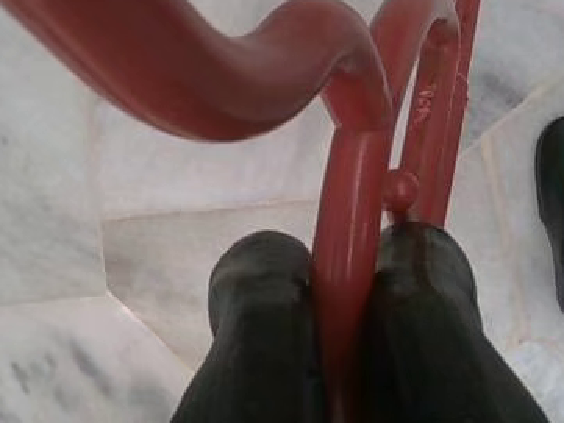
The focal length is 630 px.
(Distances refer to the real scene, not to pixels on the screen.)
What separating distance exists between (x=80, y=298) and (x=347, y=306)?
28.61 inches

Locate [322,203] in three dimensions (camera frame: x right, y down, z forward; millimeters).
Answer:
(5, -1, 82)

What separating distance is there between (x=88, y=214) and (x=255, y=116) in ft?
2.350

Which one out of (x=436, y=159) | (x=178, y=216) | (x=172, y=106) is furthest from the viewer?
(x=178, y=216)

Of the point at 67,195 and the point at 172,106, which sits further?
the point at 67,195

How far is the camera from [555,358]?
0.615m

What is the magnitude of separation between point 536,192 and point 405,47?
0.563m

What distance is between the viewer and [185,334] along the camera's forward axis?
71.4 cm

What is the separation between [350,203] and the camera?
3.18 inches

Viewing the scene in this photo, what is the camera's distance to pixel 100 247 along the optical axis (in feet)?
2.439

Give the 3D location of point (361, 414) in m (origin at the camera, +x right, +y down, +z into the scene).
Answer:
(0.010, 0.025, 0.076)

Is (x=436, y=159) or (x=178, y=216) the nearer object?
(x=436, y=159)

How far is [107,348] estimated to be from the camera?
746mm

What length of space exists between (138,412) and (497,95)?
0.532 meters

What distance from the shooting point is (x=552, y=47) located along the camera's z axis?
1.952ft

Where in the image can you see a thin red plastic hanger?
(352, 174)

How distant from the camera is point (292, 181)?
0.673 meters

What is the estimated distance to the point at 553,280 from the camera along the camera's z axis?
60.9 cm
